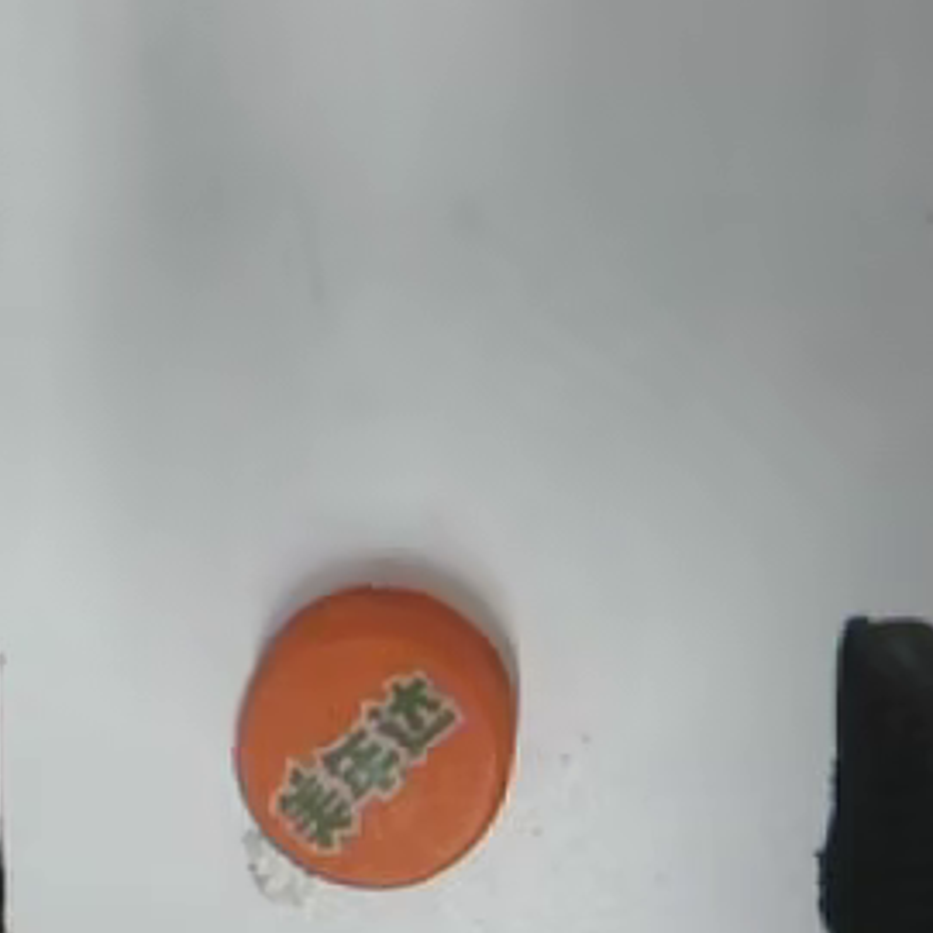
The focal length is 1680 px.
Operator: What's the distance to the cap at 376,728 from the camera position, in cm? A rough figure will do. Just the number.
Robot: 17
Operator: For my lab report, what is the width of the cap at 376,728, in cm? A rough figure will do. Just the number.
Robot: 3
